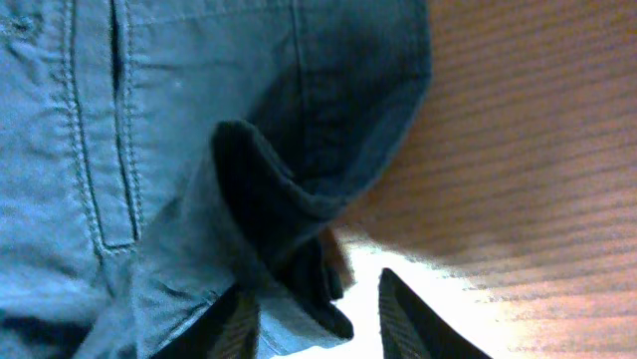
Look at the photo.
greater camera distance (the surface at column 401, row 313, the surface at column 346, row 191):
the surface at column 346, row 191
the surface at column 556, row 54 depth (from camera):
3.7 in
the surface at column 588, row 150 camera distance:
3.8 in
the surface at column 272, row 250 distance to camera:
3.6 in
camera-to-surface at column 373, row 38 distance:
3.8 in
